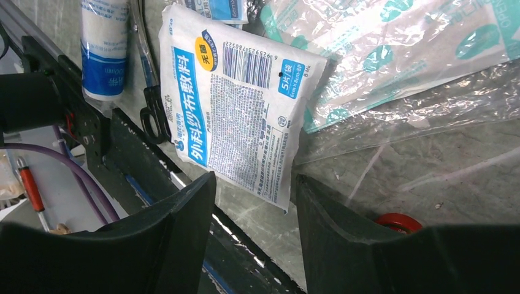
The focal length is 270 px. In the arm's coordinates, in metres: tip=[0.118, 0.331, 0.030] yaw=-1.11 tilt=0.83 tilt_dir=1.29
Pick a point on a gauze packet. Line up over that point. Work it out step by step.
Gauze packet: at (236, 104)
Where the gripper would land: (259, 176)
Error right in the picture ≈ -0.011 m
Error up in the picture ≈ 0.041 m
Picture right, in the arm's axes = (cos(yaw), sin(yaw)) = (cos(-1.11), sin(-1.11)) = (0.445, -0.896)
Picture up, in the arm's axes = (-sin(yaw), cos(yaw)) = (0.896, 0.445)
Move = error right × picture right + error up × picture up = -0.011 × (0.445, -0.896) + 0.041 × (0.896, 0.445) = (0.032, 0.028) m
Goal = tip + move = (0.118, 0.331) + (0.032, 0.028) = (0.150, 0.359) m
Length of the move = √(0.032² + 0.028²) = 0.043 m
Lined up to begin with (within 0.02 m)? 0.043 ≥ 0.02, so no
